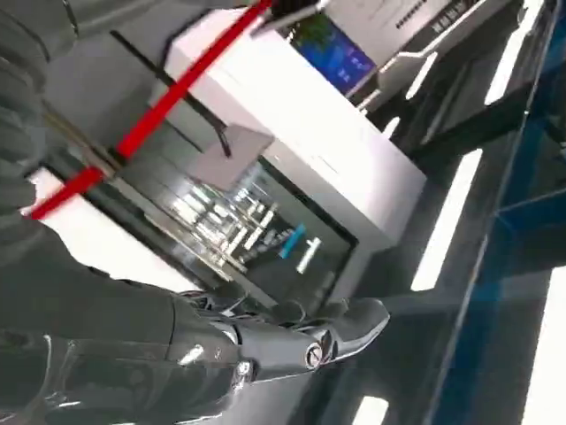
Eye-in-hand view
Q1. The spot at pixel (254,57) farther than the spot at pixel (219,166) by?
1: 23.2 ft
2: 3.2 ft
3: 12.0 ft
4: 6.2 ft
A1. 4

Q2. How far does the camera sit from the spot at pixel (424,172)?
1: 8.6 ft
2: 12.9 ft
A2. 2

Q3. Depth to the spot at pixel (356,131), please.
1: 2.9 ft
2: 12.0 ft
3: 5.9 ft
4: 1.4 ft
A3. 2

Q4. Checking: how far is the spot at pixel (356,131) from the spot at pixel (446,19)?
1: 29.1 ft
2: 50.6 ft
3: 9.6 ft
4: 16.7 ft
A4. 3

Q5. For the spot at pixel (446,19) and the spot at pixel (374,193), whose distance to the camera is larger?
1: the spot at pixel (374,193)
2: the spot at pixel (446,19)
A5. 2

Q6. From the camera, how far is the spot at pixel (330,118)?
1: 7.0 ft
2: 11.7 ft
3: 4.2 ft
A6. 2

